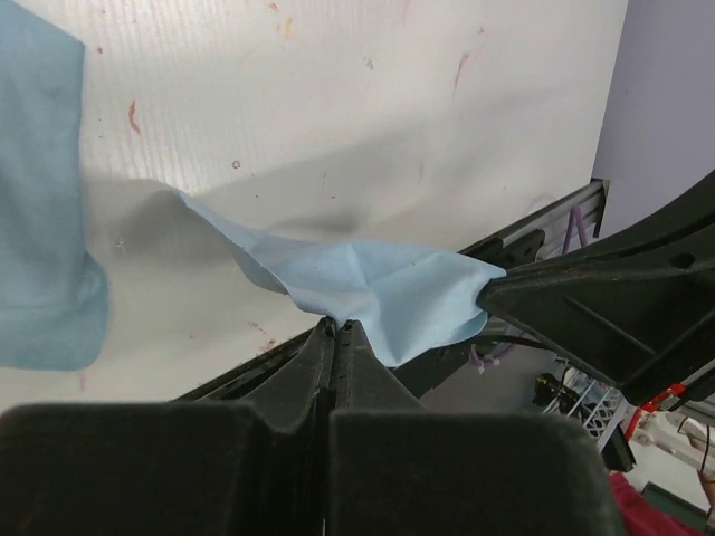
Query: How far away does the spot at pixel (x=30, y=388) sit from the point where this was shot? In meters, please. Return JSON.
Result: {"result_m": 0.183}
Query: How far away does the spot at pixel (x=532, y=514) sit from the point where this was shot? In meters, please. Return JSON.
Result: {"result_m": 0.029}
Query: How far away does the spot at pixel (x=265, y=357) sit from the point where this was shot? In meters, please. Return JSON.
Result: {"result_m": 0.275}
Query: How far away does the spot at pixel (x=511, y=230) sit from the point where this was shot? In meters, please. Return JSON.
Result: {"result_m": 0.467}
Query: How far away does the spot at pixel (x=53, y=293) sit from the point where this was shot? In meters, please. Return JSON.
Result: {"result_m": 0.172}
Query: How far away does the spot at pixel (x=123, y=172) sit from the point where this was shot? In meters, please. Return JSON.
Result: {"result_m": 0.184}
